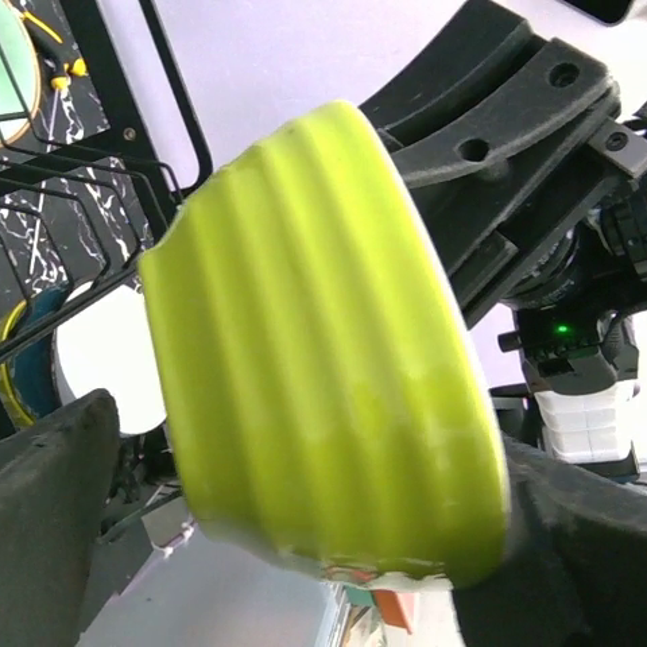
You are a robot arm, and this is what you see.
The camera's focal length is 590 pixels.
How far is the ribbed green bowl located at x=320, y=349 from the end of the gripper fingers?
2.6 inches
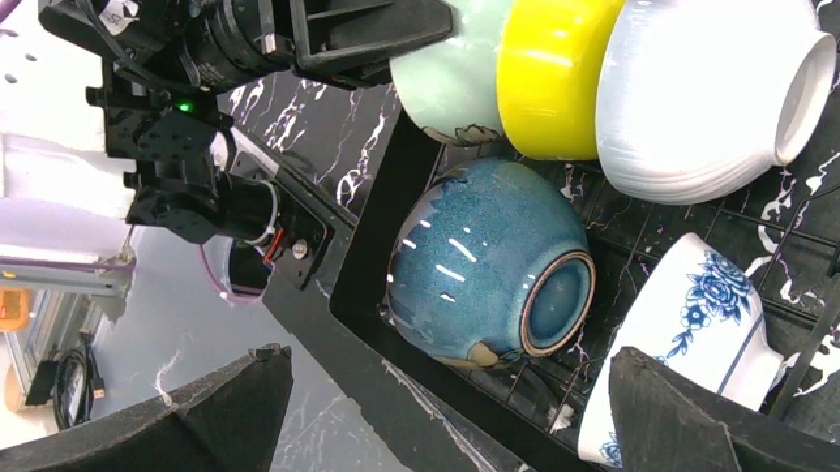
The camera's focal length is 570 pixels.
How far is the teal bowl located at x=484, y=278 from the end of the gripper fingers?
4.9 inches
